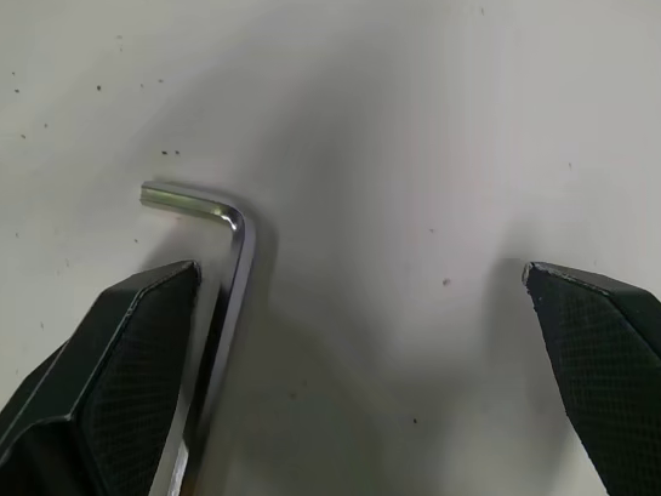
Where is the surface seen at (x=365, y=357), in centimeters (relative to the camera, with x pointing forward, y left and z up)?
(10.4, -0.8, -2.3)

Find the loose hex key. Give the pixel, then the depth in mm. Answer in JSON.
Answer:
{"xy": [233, 264], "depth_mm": 105}

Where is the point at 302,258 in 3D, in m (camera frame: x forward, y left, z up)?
(0.107, 0.006, -0.002)

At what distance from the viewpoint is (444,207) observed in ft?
0.38

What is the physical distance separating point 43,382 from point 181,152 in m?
0.07

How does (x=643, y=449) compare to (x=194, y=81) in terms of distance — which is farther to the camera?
(x=194, y=81)

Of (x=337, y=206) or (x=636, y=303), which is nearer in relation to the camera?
(x=636, y=303)

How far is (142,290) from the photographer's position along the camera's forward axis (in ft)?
0.25

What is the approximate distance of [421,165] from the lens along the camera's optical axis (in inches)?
4.60

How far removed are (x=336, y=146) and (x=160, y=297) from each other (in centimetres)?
5.8

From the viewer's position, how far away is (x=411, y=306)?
0.11m

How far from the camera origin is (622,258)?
0.12 metres

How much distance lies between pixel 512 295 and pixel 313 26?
0.08m

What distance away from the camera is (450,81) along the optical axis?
0.12 m

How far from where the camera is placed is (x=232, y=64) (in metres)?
0.12

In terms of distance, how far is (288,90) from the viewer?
0.12 meters
